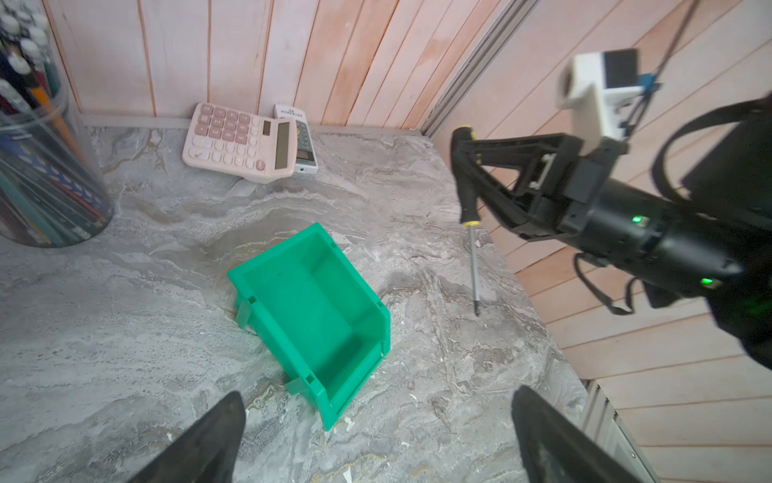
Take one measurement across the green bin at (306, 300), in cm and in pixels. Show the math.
True size: about 17.9 cm
Edge pixels: (264, 252), (363, 383)
Size in pixels = sqrt((363 - 264)^2 + (383 - 252)^2) = 164 px
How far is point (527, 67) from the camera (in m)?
0.563
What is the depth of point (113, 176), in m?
0.305
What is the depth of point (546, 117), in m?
0.565
